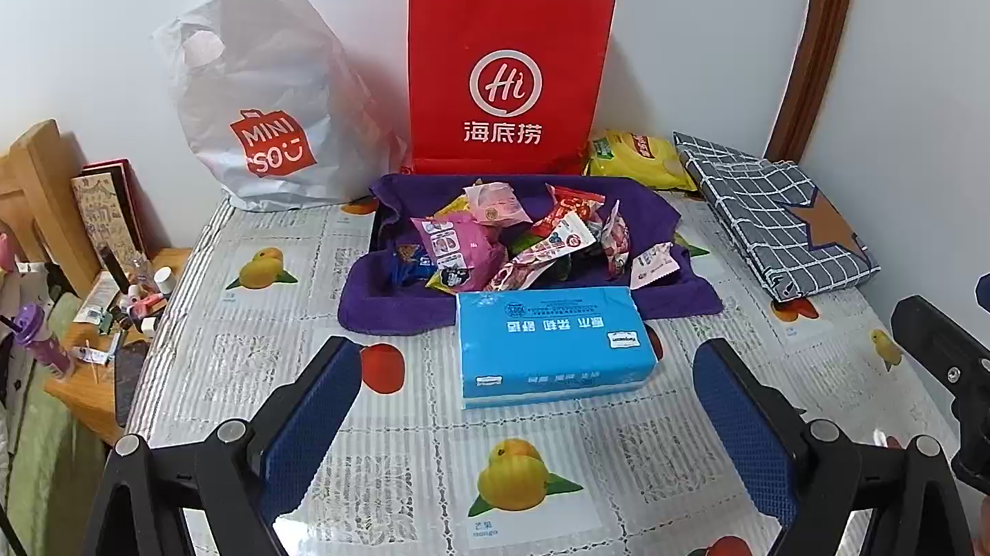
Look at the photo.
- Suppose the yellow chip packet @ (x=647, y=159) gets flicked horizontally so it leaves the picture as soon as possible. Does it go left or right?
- Right
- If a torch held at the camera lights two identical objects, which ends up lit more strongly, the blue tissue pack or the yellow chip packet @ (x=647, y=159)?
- The blue tissue pack
